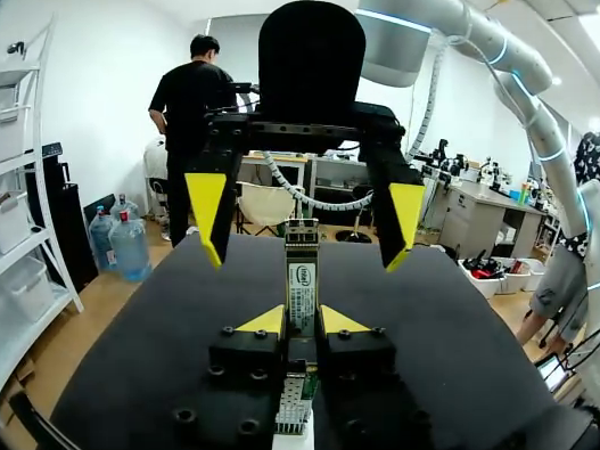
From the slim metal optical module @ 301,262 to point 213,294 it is 321 millimetres.
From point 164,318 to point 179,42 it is 3417 millimetres.
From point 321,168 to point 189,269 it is 2417 millimetres.
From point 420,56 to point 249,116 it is 238 millimetres.
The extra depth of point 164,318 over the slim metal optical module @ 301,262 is 192 millimetres.
